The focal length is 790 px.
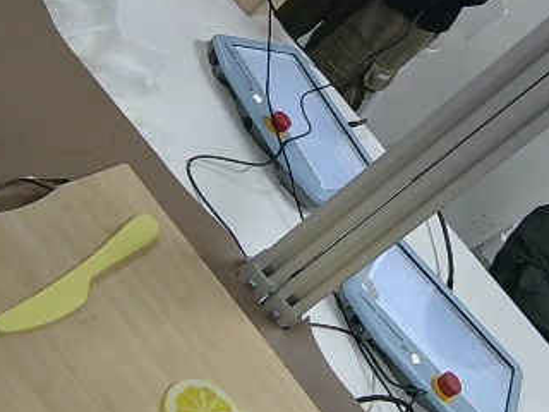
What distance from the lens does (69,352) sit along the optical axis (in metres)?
0.515

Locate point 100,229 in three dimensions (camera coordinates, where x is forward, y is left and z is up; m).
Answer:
(0.598, 0.127, -0.017)

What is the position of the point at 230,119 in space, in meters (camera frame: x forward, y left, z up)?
(1.071, 0.059, 0.117)

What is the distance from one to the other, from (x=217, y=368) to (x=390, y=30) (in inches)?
45.68

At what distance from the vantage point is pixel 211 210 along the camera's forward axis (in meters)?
0.918

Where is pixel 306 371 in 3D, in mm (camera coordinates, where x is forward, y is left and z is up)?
(677, -27, -139)

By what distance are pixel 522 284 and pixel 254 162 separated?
633 millimetres

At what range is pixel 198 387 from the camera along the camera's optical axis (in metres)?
0.565

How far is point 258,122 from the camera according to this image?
3.476ft

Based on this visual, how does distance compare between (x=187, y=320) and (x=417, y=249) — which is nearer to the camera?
(x=187, y=320)

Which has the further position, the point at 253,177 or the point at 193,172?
the point at 253,177

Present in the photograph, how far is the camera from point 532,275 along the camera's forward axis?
1421 millimetres

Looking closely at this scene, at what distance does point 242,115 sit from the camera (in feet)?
3.544

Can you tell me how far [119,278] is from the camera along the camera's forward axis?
581mm

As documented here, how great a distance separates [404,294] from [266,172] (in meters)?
0.243

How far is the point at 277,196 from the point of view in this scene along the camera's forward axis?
102.9cm

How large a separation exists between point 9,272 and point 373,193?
10.59 inches

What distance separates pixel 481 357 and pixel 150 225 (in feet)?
2.069

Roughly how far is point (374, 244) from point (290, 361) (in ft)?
0.405

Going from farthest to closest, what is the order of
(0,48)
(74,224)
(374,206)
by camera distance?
(0,48) > (374,206) > (74,224)

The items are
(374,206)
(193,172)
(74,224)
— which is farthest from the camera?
(193,172)

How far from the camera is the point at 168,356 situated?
0.569m

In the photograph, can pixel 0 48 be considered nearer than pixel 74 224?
No
